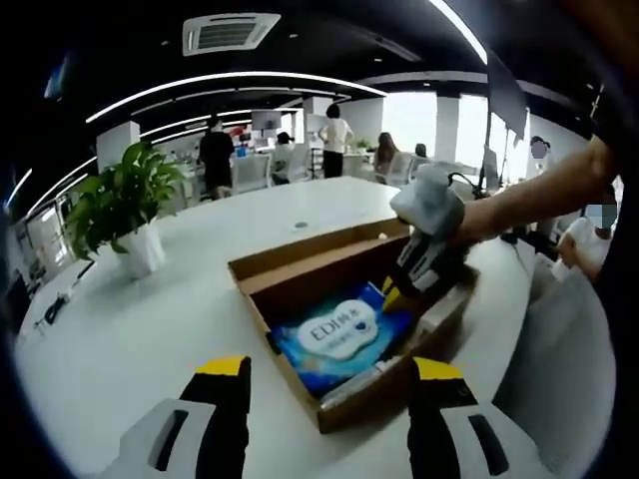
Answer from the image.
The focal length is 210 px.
Behind point [344, 290], at a greater camera distance, sits point [276, 91], by 154.4 inches.
A string stretched from point [380, 337] to point [164, 235] would measure 31.3 inches.
Point [285, 151] lies at roughly 99.0 inches from the camera.
The estimated distance from point [276, 91] to point [285, 151] is 146.6 inches.
Seen from the camera, point [164, 235] lies at a depth of 23.8 inches.
The distance between the camera and point [183, 237] comes out to 22.9 inches.
